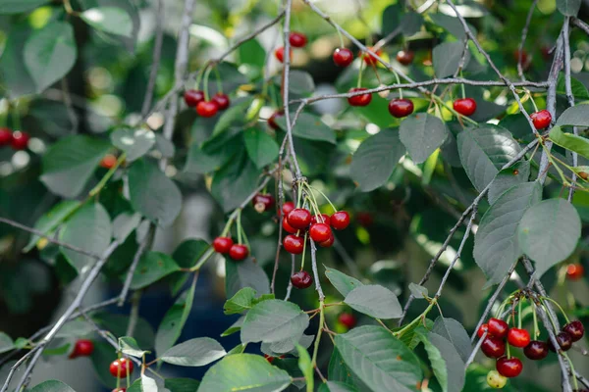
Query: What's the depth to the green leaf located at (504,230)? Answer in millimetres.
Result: 607
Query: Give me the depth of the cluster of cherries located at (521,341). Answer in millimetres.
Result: 633
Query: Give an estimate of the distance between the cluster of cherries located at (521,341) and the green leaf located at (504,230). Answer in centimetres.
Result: 9.2
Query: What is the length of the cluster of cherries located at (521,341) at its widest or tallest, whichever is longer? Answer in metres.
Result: 0.080
